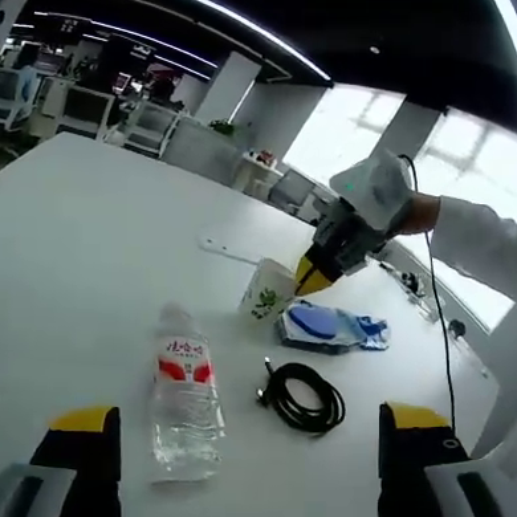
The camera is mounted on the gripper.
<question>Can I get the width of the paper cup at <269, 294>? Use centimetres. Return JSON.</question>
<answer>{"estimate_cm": 5.5}</answer>
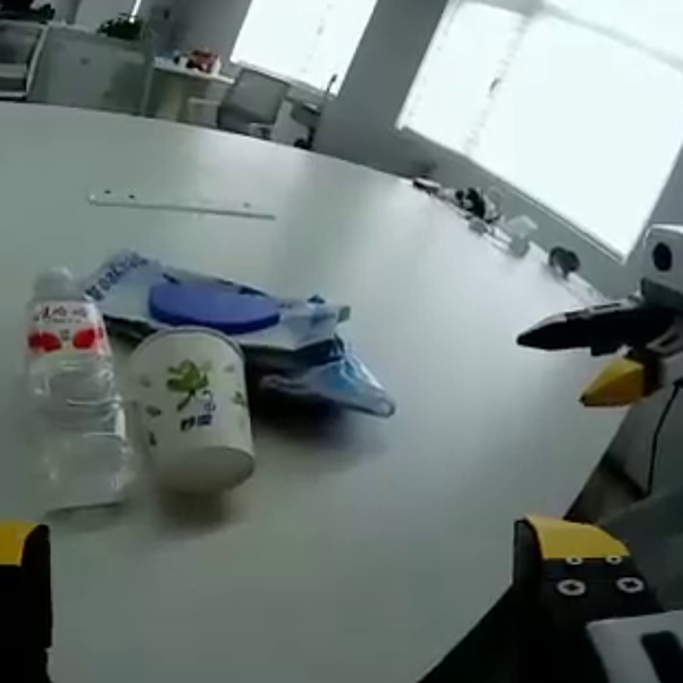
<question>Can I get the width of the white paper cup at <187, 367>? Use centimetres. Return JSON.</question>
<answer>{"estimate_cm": 5.9}</answer>
